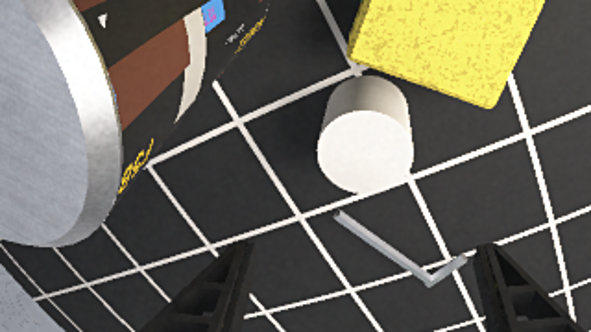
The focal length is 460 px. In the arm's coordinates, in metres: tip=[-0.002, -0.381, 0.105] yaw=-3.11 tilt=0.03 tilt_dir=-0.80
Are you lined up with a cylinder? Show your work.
Cylinder: at (366, 135)
Going straight down, the gripper lands at: (369, 166)
Error right in the picture ≈ -0.002 m
Error up in the picture ≈ 0.013 m
Picture right, in the arm's axes = (cos(yaw), sin(yaw)) = (cos(-3.11), sin(-3.11)) = (-1.000, -0.032)
Picture up, in the arm's axes = (-sin(yaw), cos(yaw)) = (0.032, -1.000)
Move = error right × picture right + error up × picture up = -0.002 × (-1.000, -0.032) + 0.013 × (0.032, -1.000) = (0.002, -0.013) m
Goal = tip + move = (-0.002, -0.381) + (0.002, -0.013) = (0.000, -0.394) m
Distance to move = √(0.002² + (-0.013)²) = 0.013 m
Lined up (within 0.02 m)? 0.013 < 0.02, so yes
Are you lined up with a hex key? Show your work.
Hex key: at (398, 255)
Going straight down, the gripper lands at: (369, 166)
Error right in the picture ≈ 0.015 m
Error up in the picture ≈ -0.072 m
Picture right, in the arm's axes = (cos(yaw), sin(yaw)) = (cos(-3.11), sin(-3.11)) = (-1.000, -0.032)
Picture up, in the arm's axes = (-sin(yaw), cos(yaw)) = (0.032, -1.000)
Move = error right × picture right + error up × picture up = 0.015 × (-1.000, -0.032) + (-0.072) × (0.032, -1.000) = (-0.017, 0.072) m
Goal = tip + move = (-0.002, -0.381) + (-0.017, 0.072) = (-0.019, -0.309) m
Distance to move = √((-0.017)² + 0.072²) = 0.074 m
Lined up (within 0.02 m)? 0.074 ≥ 0.02, so no
